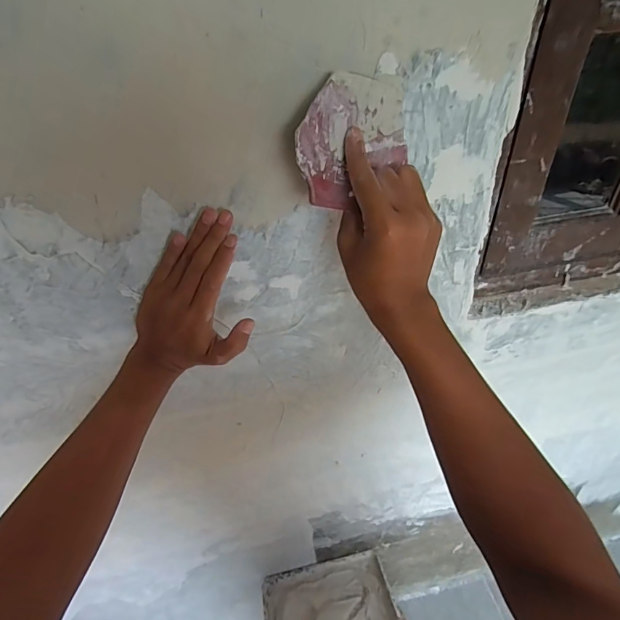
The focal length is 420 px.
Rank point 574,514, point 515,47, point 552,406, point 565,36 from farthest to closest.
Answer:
point 552,406
point 565,36
point 515,47
point 574,514

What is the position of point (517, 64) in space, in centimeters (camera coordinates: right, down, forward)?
(17.1, -20.2, 34.6)

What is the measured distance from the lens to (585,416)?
78.0 centimetres

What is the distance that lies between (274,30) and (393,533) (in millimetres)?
990

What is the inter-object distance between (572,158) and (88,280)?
1130 mm

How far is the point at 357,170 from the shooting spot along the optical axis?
12.40 inches

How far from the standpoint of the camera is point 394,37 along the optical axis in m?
0.316

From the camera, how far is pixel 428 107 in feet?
1.166

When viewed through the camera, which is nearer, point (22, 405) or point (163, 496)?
point (22, 405)

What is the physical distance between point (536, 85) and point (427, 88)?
5.08 inches

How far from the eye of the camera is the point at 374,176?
1.034 ft

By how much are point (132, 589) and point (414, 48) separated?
1.035 m

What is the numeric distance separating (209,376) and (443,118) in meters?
0.374

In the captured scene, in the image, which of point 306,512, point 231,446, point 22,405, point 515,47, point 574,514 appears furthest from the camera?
point 306,512

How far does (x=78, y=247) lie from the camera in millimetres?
367

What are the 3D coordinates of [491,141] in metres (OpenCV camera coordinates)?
(0.167, -0.155, 0.387)

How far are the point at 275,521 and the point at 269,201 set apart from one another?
2.146 feet

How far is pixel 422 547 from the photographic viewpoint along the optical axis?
1073mm

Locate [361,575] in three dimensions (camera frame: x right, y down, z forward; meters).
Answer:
(0.119, 0.609, 0.963)

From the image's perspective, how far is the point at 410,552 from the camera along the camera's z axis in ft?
3.519

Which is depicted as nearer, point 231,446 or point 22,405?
point 22,405

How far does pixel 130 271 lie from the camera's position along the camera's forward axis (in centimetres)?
39.2

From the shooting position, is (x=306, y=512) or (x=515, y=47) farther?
(x=306, y=512)
